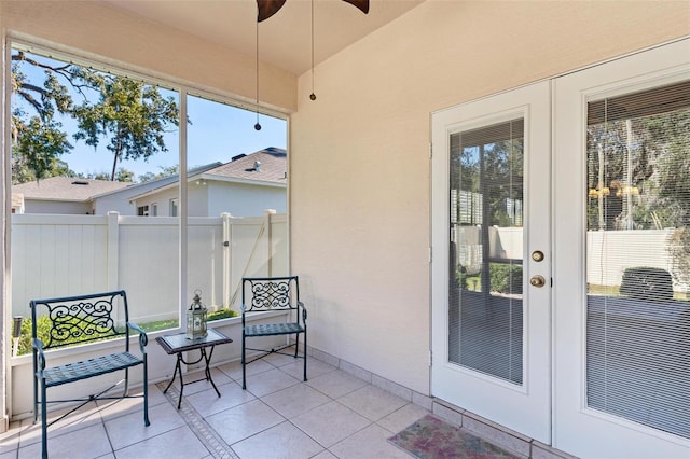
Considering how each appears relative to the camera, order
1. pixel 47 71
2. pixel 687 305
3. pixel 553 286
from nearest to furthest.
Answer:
pixel 687 305
pixel 553 286
pixel 47 71

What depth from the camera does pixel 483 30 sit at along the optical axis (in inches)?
85.0

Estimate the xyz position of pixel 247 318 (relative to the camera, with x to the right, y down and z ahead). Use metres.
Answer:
(-1.02, 0.93, 3.48)

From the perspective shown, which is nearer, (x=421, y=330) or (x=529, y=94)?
(x=529, y=94)

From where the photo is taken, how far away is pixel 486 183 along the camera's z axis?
2.20 m

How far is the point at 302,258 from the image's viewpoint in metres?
3.64

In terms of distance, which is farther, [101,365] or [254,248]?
[254,248]

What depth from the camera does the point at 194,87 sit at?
3.06 metres

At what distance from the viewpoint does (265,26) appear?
2.77 meters

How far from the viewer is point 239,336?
3.37m

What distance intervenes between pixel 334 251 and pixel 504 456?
2.01 meters

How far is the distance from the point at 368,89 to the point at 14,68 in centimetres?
260

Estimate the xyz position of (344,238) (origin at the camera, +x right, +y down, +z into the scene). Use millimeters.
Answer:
(-5, 87, 3154)

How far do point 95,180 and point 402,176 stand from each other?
96.7 inches

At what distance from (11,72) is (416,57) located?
112 inches

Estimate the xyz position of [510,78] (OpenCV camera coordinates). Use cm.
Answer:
(102, -94, 205)

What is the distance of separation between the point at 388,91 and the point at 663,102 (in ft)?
5.65

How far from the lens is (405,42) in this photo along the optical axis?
2605mm

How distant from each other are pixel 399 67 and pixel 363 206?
1.16 meters

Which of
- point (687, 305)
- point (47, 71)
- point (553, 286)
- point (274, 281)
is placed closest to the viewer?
point (687, 305)

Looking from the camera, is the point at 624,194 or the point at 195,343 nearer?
the point at 624,194

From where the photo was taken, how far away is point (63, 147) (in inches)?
99.5

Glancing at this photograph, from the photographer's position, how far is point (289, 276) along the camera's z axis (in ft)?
12.1
